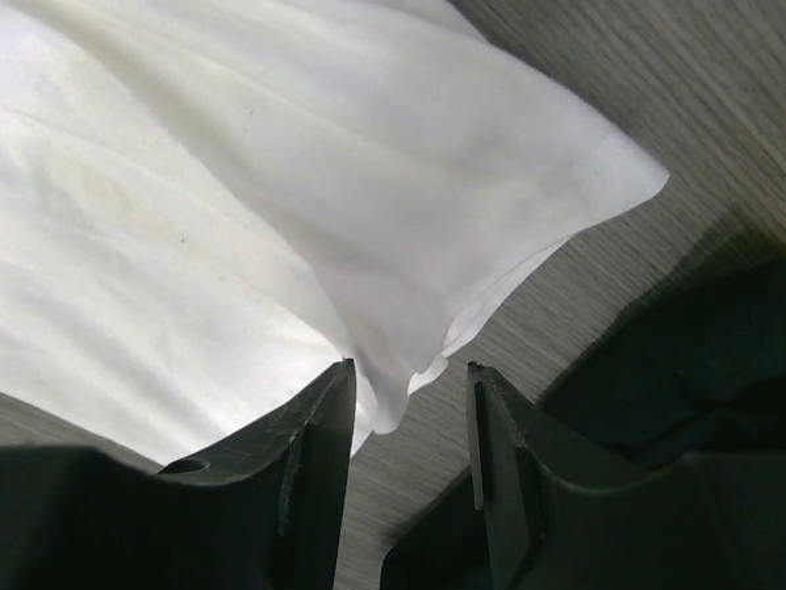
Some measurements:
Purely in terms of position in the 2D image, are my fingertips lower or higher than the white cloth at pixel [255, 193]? In the 2D image, the fingertips appear lower than the white cloth at pixel [255, 193].
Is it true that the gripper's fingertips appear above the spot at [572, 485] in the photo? Yes.
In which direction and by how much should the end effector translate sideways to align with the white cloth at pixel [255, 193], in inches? That's 2.0 inches left.
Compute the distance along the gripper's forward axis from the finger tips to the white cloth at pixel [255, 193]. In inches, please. 2.1 inches.
